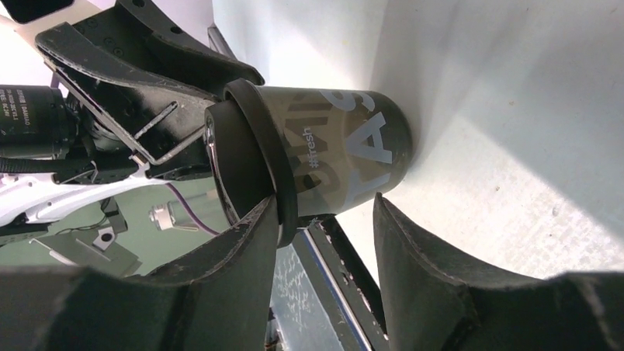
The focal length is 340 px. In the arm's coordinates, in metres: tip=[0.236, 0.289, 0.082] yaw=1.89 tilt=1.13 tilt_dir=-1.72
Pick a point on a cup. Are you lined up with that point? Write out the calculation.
Cup: at (339, 153)
Where the gripper would land if lowered straight down: (450, 166)
Offset right in the picture ≈ -0.020 m
Offset up in the picture ≈ 0.012 m
Picture right, in the arm's axes = (cos(yaw), sin(yaw)) = (cos(1.89), sin(1.89)) = (-0.314, 0.949)
Picture up, in the arm's axes = (-sin(yaw), cos(yaw)) = (-0.949, -0.314)
Move = offset right × picture right + offset up × picture up = -0.020 × (-0.314, 0.949) + 0.012 × (-0.949, -0.314) = (-0.005, -0.023) m
Target = tip + move = (0.236, 0.289) + (-0.005, -0.023) = (0.231, 0.266) m
Length of the move = √((-0.005)² + (-0.023)²) = 0.024 m
Lined up (within 0.02 m)? 0.024 ≥ 0.02, so no
